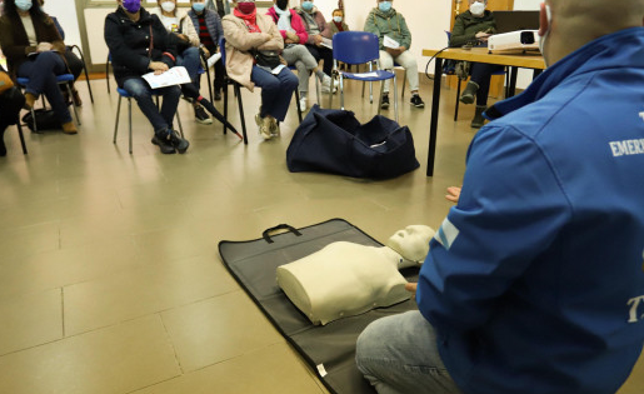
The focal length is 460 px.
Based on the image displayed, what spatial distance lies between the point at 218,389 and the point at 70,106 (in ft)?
15.7

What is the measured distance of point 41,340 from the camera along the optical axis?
1.57 meters

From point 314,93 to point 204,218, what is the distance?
3938mm

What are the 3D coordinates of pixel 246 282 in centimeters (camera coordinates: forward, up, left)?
(186, -33, 30)

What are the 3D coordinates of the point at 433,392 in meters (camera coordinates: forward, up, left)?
(1.07, -0.44, -0.25)

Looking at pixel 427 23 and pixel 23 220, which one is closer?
pixel 23 220

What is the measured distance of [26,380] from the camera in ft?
4.62

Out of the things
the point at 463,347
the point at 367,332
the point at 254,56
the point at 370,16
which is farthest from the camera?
the point at 370,16

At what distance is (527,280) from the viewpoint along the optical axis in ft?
2.59

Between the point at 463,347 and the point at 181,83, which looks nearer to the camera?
the point at 463,347

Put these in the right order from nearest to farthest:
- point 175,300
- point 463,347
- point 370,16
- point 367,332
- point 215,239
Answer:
point 463,347 < point 367,332 < point 175,300 < point 215,239 < point 370,16

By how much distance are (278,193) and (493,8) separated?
168 inches

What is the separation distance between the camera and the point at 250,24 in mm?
3840

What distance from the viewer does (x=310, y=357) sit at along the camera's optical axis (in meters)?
1.46

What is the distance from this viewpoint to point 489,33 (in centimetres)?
420

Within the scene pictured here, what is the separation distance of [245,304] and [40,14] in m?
3.74

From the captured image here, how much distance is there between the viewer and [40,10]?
13.4 feet

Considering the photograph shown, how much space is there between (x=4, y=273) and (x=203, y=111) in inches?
115

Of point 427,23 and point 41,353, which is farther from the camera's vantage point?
point 427,23

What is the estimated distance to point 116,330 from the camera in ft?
5.32

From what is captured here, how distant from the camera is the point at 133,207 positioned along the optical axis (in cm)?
260

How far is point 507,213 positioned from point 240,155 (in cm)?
294

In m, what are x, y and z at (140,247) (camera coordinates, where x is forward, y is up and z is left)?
(2.17, -0.23, 0.84)
